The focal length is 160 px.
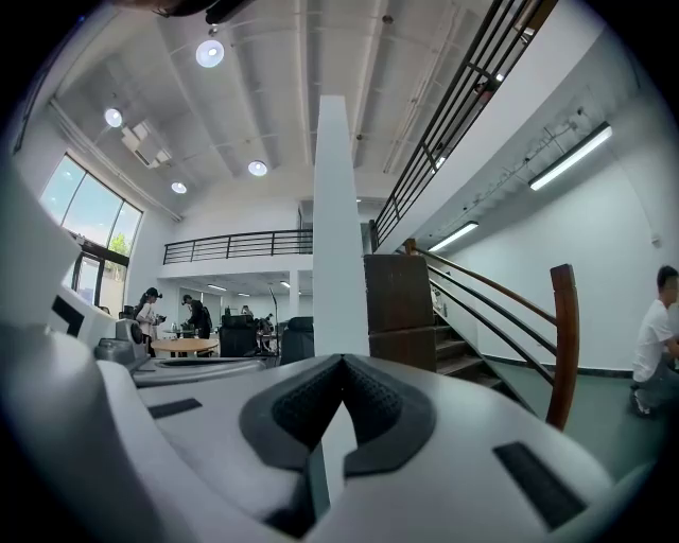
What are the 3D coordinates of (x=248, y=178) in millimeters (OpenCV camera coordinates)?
(-2962, -2985, 4203)

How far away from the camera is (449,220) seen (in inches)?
90.31

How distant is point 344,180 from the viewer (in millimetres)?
354

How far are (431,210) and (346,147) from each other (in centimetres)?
207.9

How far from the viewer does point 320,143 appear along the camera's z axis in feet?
1.27

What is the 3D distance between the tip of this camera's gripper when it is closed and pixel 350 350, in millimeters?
184

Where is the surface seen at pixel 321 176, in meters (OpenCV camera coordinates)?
(-0.050, -0.237, 0.356)

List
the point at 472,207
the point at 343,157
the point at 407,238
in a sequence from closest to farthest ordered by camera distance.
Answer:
1. the point at 343,157
2. the point at 472,207
3. the point at 407,238

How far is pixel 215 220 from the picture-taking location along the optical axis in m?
3.79

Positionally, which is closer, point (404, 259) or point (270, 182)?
point (404, 259)

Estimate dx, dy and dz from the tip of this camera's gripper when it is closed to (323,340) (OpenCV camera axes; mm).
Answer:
(-27, 69, 165)

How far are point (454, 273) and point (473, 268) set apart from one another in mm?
518

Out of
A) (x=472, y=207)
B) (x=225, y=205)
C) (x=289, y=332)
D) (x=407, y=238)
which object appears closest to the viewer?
(x=289, y=332)

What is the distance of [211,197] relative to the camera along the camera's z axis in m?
3.92

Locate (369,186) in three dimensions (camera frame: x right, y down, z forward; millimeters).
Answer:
(829, -2624, 4443)

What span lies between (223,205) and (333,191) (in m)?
5.36

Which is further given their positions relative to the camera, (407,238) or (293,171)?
(293,171)

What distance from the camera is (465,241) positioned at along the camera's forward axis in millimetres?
2696

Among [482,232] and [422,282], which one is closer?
[422,282]

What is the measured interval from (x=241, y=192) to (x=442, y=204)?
5187mm

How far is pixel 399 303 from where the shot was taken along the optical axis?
291mm

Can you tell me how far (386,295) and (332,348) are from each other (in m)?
0.14

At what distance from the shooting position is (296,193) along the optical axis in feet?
14.09

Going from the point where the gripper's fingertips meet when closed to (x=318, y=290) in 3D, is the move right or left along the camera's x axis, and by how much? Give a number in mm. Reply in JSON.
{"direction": "left", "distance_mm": 37}

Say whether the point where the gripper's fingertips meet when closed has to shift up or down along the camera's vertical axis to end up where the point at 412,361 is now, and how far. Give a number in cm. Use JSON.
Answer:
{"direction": "down", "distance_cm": 11.6}

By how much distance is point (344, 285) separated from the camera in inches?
11.66

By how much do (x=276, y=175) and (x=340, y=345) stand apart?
5532mm
